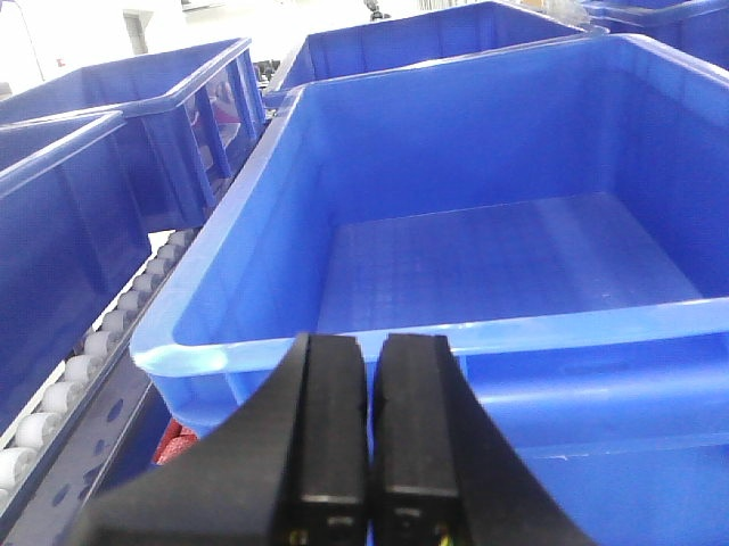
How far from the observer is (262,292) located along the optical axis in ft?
1.116

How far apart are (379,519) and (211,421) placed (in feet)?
0.483

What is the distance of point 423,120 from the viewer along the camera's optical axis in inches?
22.24

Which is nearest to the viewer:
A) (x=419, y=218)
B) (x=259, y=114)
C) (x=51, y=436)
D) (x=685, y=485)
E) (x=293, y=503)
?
(x=293, y=503)

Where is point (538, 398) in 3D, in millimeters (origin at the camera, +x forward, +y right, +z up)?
(183, 60, -49)

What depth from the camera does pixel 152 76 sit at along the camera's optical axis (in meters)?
0.989

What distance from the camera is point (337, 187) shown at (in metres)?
0.600

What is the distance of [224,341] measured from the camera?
27.2 cm

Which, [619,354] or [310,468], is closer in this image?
[310,468]

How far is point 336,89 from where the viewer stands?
1.814 feet

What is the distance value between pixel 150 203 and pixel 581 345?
2.018ft

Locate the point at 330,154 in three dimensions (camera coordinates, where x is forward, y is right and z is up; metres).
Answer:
(0.582, -0.022, 0.095)

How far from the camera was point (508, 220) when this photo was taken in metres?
0.578

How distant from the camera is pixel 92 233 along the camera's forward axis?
563 mm

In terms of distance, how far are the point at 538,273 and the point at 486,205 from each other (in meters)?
0.140

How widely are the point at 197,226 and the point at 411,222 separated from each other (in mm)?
275

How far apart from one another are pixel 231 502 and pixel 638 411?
0.159 meters

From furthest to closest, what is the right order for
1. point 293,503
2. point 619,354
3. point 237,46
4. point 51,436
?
point 237,46
point 51,436
point 619,354
point 293,503

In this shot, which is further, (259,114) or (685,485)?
(259,114)

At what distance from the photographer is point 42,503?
35.1cm

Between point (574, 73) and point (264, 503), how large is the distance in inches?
21.72

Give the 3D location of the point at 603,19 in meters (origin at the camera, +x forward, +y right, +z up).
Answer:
(0.720, 0.317, 0.287)

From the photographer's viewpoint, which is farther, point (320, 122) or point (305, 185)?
point (320, 122)
